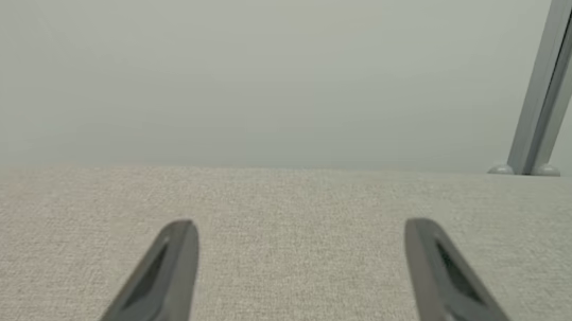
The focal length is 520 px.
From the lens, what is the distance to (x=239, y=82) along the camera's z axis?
2.337 feet

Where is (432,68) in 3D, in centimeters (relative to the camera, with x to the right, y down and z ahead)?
(19.8, -12.5, 69.4)

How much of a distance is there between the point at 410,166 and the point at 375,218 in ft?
1.357

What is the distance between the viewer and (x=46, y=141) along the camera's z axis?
29.94 inches

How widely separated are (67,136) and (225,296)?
55.8cm

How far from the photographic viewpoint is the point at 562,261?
31.6 cm

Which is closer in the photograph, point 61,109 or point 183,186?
point 183,186

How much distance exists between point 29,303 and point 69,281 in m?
0.025

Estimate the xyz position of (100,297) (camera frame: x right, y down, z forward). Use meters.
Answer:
(-0.101, 0.075, 0.285)

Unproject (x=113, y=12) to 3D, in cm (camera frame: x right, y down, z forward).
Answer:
(-21.7, -18.8, 67.9)

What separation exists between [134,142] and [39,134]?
134 mm

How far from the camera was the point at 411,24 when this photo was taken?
2.201 feet

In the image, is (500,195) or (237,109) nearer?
(500,195)

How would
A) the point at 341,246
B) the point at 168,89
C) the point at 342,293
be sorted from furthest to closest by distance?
the point at 168,89, the point at 341,246, the point at 342,293

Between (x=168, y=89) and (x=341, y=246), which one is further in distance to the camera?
(x=168, y=89)

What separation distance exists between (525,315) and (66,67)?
645 mm

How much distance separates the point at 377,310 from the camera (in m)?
0.274

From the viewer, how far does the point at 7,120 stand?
748 mm

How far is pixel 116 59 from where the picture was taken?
70.5cm

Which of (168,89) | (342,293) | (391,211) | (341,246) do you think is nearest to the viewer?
(342,293)

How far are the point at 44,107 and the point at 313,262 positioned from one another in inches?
22.33

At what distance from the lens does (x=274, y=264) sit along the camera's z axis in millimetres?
312

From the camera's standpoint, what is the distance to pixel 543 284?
293 millimetres
